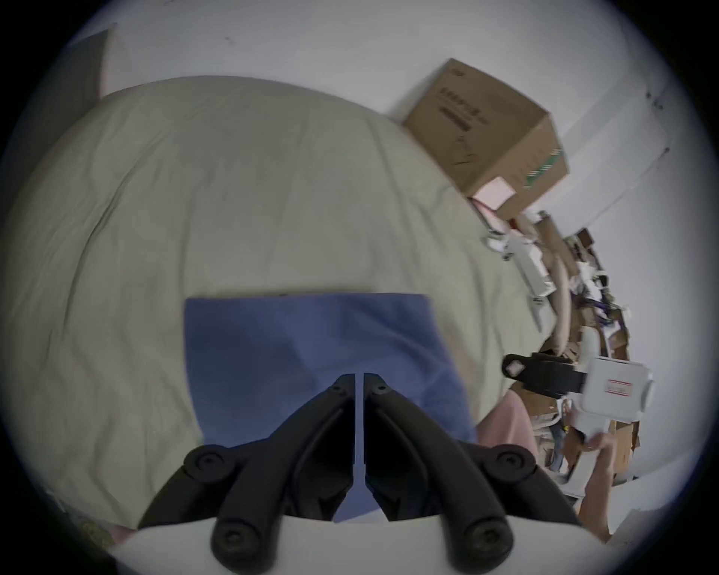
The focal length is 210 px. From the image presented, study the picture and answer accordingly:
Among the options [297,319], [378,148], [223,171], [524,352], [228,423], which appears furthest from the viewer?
[378,148]

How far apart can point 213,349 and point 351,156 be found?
1.447ft

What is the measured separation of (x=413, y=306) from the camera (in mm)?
263

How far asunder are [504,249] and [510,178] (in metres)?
0.330

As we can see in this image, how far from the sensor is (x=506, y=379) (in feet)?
1.040

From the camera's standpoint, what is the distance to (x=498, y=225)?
2.412 feet

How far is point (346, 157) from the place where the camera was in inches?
15.61

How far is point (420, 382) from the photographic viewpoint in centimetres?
22.1

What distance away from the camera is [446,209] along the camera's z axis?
512 millimetres

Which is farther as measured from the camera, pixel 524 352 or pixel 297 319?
pixel 524 352

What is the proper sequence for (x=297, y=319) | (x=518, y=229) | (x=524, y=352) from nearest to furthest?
1. (x=297, y=319)
2. (x=524, y=352)
3. (x=518, y=229)

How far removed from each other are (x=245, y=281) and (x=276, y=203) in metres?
0.122

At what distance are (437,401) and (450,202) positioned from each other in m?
0.546

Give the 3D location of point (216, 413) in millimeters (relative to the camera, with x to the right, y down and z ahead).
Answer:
(-110, 96, 121)

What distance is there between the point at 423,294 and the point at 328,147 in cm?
35.7

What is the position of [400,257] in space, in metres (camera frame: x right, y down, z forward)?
(0.062, -0.047, 0.316)

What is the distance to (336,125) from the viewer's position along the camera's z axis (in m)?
0.476

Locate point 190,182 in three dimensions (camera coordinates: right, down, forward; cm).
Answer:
(-22.2, -13.9, 19.9)

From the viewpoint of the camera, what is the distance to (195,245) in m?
0.176

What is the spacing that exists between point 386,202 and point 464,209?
0.377 m

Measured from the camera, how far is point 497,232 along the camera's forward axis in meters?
0.668

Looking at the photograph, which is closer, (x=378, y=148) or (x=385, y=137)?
(x=378, y=148)

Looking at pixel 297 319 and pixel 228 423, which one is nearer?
pixel 228 423
